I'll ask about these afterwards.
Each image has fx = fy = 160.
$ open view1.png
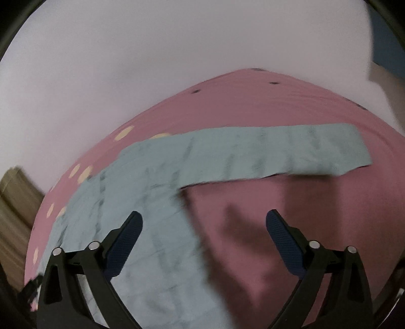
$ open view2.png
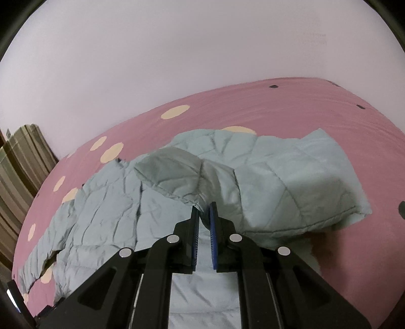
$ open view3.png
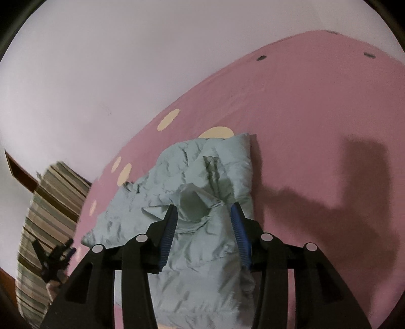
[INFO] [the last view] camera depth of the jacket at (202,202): 0.176 m
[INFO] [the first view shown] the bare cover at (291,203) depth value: 0.182 m
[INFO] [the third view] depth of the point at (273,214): 0.150 m
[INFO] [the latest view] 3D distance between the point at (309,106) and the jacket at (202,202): 0.213 m
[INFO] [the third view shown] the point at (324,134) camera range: 0.150 m
